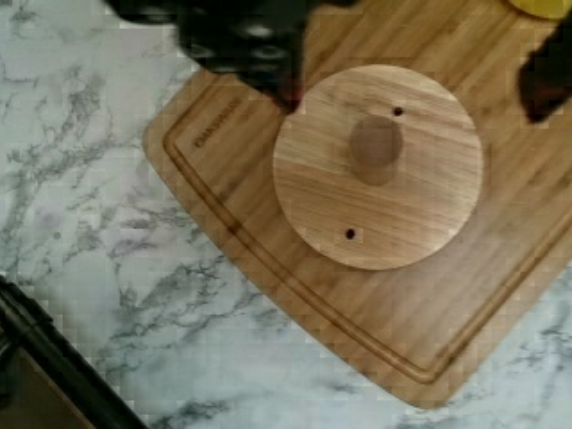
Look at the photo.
Please report the distance between the lens and the round wooden lid at (378, 167).
=> about 30.7 centimeters
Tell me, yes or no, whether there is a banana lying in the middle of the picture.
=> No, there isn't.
What's the camera depth reading for the spot at (320, 118)?
=> about 38.3 centimeters
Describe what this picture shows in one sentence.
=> A round wooden lid with a knob and two small dark holes rests on a wooden cutting board on a marble-patterned surface, with blurry dark gripper parts at the top and right.
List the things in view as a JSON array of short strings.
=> ["round wooden lid with a knob", "wooden cutting board", "marble-patterned surface", "dark gripper parts", "yellow object", "black-edged object"]
Give the 3D distance separating the round wooden lid at (378, 167) and the spot at (406, 297).
=> about 11.9 centimeters
